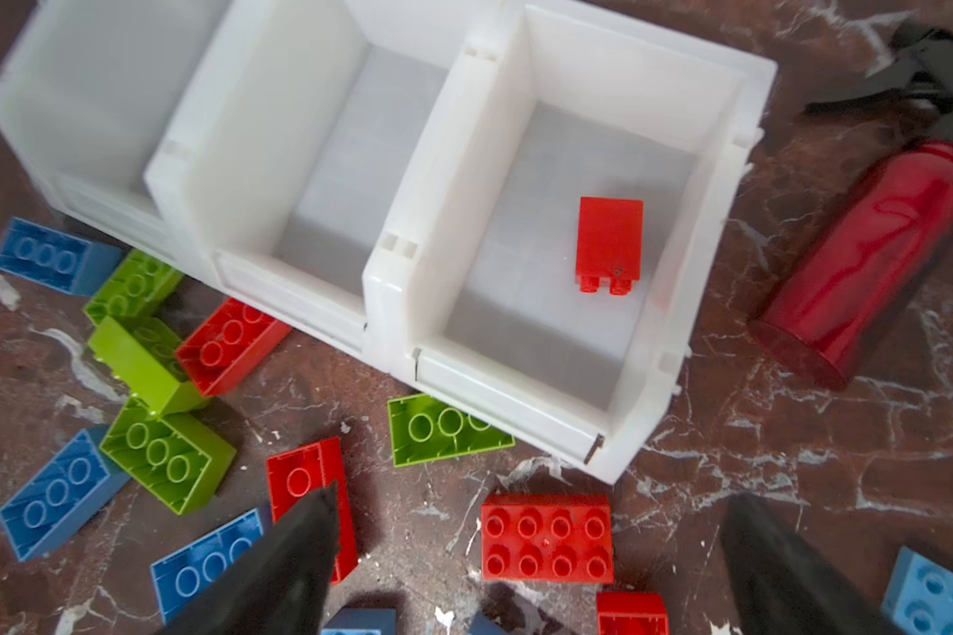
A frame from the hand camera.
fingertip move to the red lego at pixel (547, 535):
13mm to the right, 123mm down and 74mm forward.
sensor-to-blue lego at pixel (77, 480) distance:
249mm.
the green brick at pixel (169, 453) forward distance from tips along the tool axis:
114mm.
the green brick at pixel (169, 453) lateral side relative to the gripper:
Left.
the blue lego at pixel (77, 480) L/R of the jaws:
Left.
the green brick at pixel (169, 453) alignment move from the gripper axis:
193mm to the left and 114mm down.
